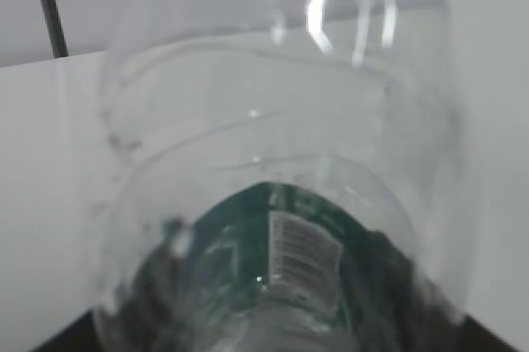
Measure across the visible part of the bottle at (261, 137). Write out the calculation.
Actual span ~ 18.2 cm
Edge pixels: (107, 137), (464, 137)
Apparent span = 464 - 107 = 357 px
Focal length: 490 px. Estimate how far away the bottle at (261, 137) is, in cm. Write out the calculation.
Distance from the camera = focal length * actual span / apparent span = 490 * 18.2 / 357 = 25.0 cm
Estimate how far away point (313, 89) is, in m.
0.29
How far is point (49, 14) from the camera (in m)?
0.29
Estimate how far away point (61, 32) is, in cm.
29.8
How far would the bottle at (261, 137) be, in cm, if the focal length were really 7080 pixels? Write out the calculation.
Distance from the camera = focal length * actual span / apparent span = 7080 * 18.2 / 357 = 360.9 cm
